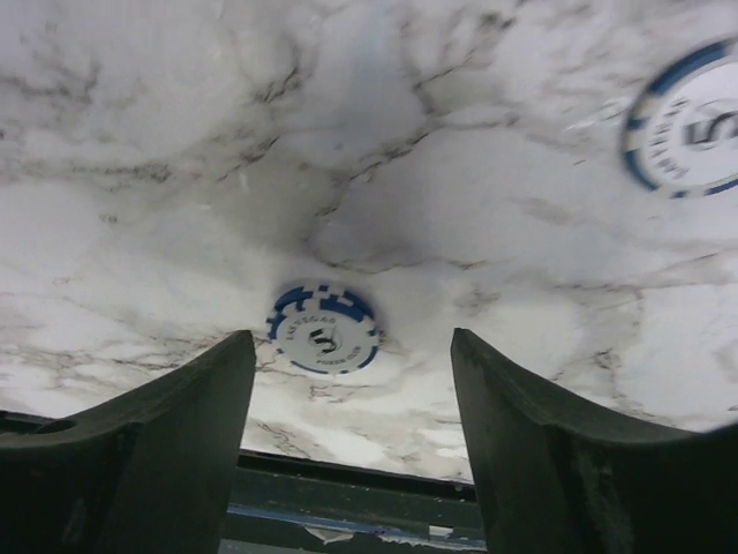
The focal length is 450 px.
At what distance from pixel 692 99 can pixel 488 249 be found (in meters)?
0.064

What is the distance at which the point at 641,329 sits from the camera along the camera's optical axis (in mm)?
163

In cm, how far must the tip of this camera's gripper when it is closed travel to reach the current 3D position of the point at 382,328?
2.6

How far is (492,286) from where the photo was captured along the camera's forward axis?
0.154 meters

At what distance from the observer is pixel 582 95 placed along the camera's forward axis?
0.110 metres

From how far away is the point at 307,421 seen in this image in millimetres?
225

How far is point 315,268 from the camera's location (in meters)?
0.155

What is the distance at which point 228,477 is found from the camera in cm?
11.7

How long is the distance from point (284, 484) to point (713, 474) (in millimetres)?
279

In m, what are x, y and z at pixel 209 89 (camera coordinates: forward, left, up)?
(0.116, 0.042, 0.049)

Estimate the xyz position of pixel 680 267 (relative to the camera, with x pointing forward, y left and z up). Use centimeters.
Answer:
(14.2, -9.8, 0.4)

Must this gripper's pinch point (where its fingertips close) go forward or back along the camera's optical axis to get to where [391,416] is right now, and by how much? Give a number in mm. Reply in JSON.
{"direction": "forward", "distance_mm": 66}

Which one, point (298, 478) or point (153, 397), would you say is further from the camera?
point (298, 478)

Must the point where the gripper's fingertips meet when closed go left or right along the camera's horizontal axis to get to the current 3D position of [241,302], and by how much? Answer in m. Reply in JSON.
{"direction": "left", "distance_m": 0.043}

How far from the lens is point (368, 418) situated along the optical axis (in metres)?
0.219

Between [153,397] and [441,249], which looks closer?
[153,397]

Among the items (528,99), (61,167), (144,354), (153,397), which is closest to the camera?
(153,397)

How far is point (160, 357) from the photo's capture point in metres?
0.198

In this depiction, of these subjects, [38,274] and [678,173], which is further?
[38,274]

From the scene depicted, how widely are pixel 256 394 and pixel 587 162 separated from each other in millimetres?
168

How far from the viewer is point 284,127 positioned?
12.2cm

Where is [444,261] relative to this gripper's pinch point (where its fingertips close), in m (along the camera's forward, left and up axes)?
(0.000, -0.030, 0.026)

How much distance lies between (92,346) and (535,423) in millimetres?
194

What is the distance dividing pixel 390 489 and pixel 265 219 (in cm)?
20.4

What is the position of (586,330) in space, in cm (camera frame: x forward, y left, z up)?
(16.5, -7.9, -1.9)

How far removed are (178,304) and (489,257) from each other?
0.117 meters

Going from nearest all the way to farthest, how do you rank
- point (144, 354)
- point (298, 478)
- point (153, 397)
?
point (153, 397) < point (144, 354) < point (298, 478)
